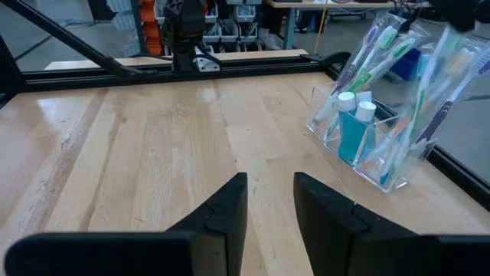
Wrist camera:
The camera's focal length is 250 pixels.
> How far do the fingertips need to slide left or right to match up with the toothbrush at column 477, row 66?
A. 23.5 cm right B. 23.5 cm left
A
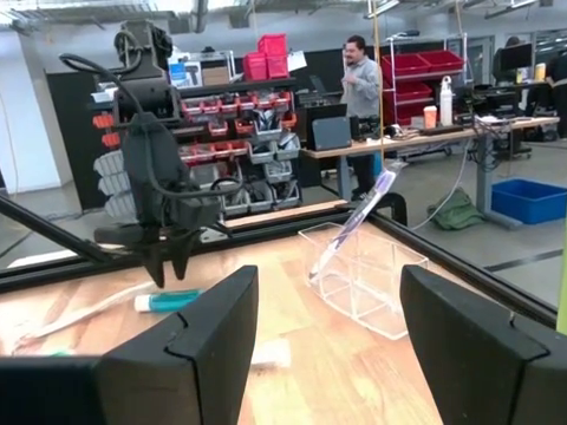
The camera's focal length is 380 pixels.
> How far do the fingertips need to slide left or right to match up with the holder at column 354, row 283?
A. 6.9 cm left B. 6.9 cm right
B
